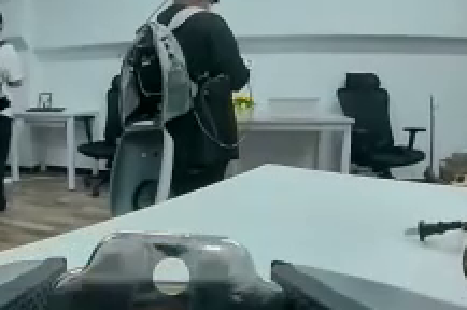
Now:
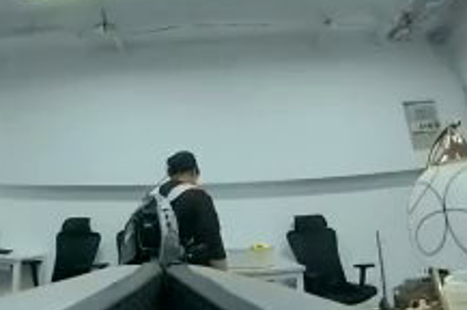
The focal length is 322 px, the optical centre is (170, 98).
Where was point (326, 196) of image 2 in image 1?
[381, 56]
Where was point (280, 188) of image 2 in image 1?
[333, 43]
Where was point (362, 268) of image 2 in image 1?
[412, 131]
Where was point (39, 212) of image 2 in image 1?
[88, 71]
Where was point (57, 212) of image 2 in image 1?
[105, 70]
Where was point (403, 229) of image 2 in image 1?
[460, 99]
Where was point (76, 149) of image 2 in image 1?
[120, 5]
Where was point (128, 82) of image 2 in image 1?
out of view
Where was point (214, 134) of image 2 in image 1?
out of view
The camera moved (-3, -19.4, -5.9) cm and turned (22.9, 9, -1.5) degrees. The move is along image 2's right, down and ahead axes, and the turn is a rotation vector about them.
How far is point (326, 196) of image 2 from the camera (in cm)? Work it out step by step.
Match in image 1: (381, 56)
Lens distortion: too large to triangulate
Depth by eye ≈ 290.6 cm
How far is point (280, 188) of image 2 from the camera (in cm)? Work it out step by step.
Match in image 1: (333, 43)
Lens distortion: too large to triangulate
Depth by eye ≈ 298.4 cm
